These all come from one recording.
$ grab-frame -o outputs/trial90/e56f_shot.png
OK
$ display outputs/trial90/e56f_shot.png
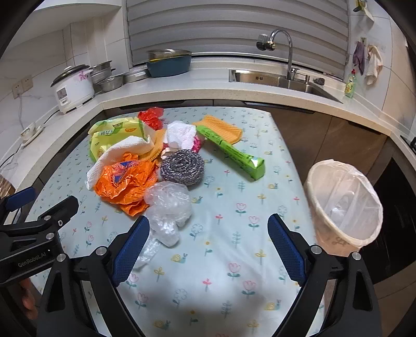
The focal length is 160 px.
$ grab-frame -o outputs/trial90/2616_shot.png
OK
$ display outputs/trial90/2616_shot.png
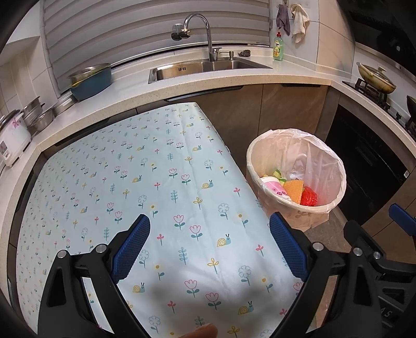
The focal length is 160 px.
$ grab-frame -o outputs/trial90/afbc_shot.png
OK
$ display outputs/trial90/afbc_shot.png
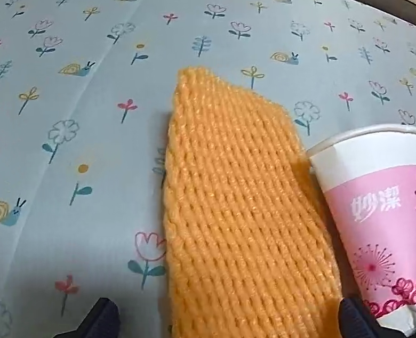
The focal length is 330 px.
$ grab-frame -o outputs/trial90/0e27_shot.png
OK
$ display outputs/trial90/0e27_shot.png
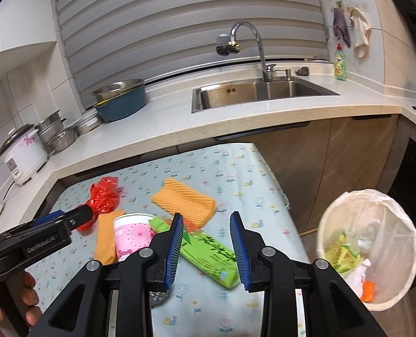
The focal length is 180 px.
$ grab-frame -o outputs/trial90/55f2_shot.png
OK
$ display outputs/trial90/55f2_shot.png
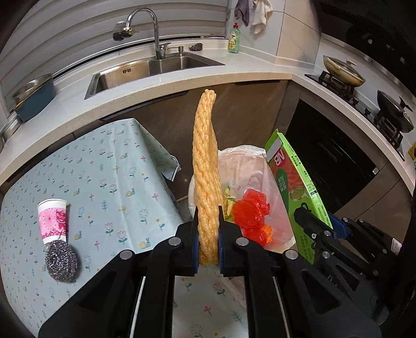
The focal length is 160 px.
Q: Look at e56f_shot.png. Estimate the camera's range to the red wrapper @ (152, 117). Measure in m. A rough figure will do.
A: approx. 0.42 meters
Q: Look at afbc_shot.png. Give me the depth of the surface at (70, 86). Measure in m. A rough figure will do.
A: approx. 0.18 meters
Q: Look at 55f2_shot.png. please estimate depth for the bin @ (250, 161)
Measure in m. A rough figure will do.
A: approx. 0.38 meters
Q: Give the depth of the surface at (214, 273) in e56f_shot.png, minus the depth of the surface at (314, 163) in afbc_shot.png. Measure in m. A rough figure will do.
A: 0.04 meters
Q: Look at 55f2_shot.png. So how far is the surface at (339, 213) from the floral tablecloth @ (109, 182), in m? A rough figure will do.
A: approx. 1.13 meters
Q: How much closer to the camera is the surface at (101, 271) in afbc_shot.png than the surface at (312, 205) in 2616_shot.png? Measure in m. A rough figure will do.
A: 0.22 meters
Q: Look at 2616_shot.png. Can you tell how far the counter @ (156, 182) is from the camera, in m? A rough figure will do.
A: approx. 0.28 meters
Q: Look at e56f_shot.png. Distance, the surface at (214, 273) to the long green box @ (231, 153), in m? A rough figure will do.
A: approx. 0.20 meters
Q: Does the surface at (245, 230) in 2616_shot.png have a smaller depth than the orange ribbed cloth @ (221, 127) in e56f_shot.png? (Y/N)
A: Y
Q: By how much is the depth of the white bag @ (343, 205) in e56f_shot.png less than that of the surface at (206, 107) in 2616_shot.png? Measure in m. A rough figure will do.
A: 0.22 meters
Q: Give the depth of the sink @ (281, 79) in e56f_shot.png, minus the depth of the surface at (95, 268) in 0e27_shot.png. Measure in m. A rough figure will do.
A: 0.75 meters
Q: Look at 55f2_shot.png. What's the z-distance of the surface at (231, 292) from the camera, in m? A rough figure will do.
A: approx. 0.18 meters
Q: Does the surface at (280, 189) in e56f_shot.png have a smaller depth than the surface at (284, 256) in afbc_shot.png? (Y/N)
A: N
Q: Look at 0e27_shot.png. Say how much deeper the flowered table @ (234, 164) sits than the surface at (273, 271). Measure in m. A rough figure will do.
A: approx. 0.34 meters
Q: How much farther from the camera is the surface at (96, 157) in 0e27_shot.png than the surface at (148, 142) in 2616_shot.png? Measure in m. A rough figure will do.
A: 0.12 meters
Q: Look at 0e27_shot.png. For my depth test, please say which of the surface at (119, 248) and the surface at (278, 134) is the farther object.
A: the surface at (278, 134)
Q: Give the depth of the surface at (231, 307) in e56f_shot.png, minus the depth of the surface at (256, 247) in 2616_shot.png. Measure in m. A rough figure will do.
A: -0.04 meters
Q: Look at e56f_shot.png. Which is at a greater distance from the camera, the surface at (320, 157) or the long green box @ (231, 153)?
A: the surface at (320, 157)
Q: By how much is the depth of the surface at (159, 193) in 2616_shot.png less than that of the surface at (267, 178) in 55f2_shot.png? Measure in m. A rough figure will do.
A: 0.14 meters
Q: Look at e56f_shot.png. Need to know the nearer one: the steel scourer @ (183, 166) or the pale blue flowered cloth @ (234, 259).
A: the pale blue flowered cloth
